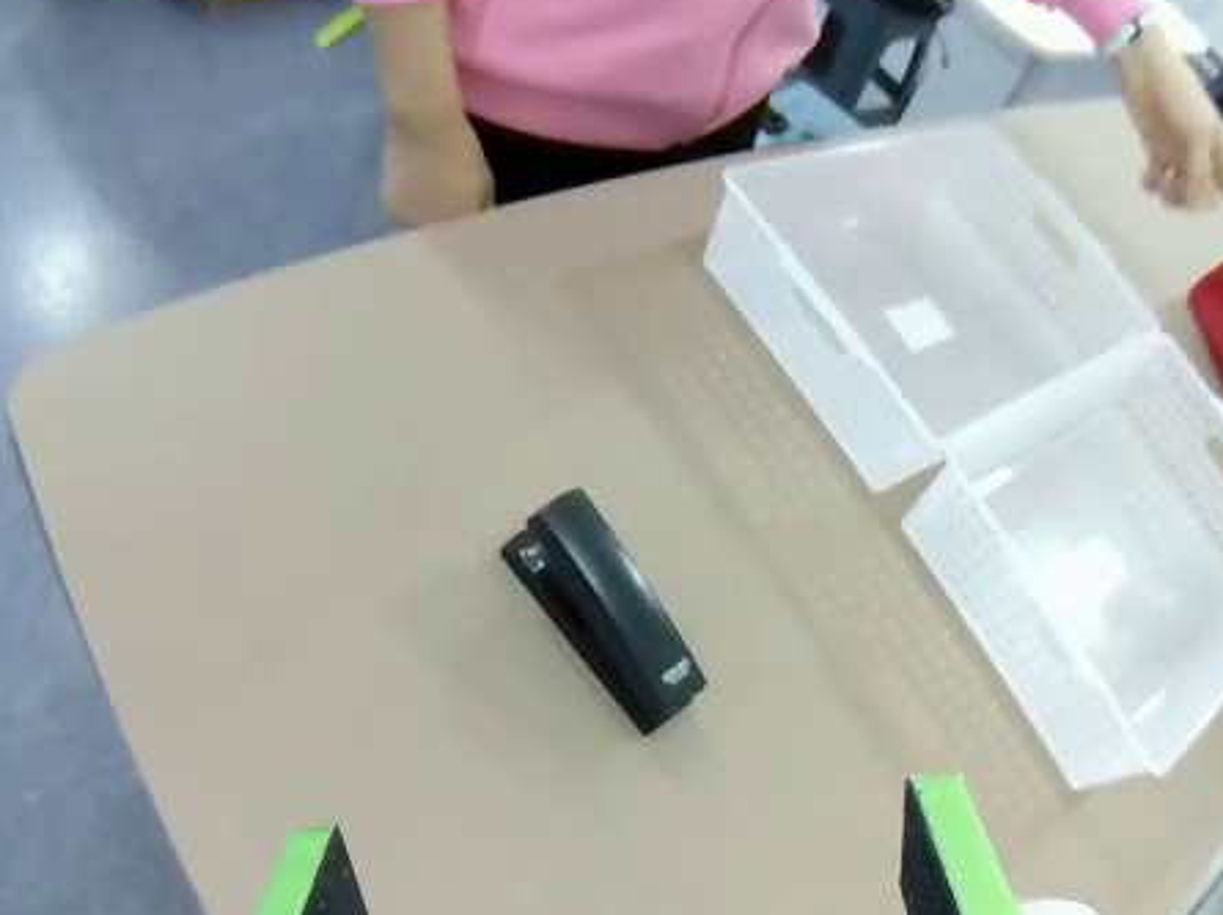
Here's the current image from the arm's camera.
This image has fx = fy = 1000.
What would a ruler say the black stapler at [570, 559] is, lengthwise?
4.3 inches

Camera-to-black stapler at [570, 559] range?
17.8 inches

